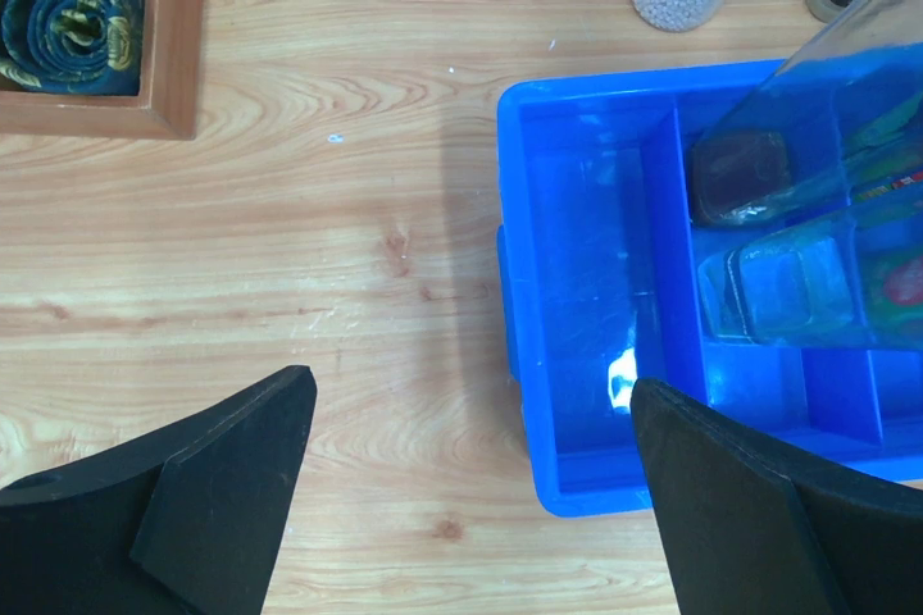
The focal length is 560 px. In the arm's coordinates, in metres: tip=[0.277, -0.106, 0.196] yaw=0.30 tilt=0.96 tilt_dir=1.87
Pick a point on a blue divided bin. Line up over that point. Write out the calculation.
Blue divided bin: pixel (899, 413)
Where the gripper would land: (472, 371)
Offset right in the picture ≈ 0.256 m
Offset up in the picture ≈ -0.019 m
Picture right, in the arm's axes = (cos(yaw), sin(yaw)) = (cos(0.30), sin(0.30)) = (0.955, 0.296)
Picture up, in the arm's axes = (-sin(yaw), cos(yaw)) = (-0.296, 0.955)
Move = offset right × picture right + offset up × picture up = 0.256 × (0.955, 0.296) + (-0.019) × (-0.296, 0.955) = (0.250, 0.058) m
Target = tip + move = (0.277, -0.106) + (0.250, 0.058) = (0.527, -0.048) m
Distance to move = √(0.250² + 0.058²) = 0.257 m
Lined up to begin with (within 0.02 m)? 0.257 ≥ 0.02, so no
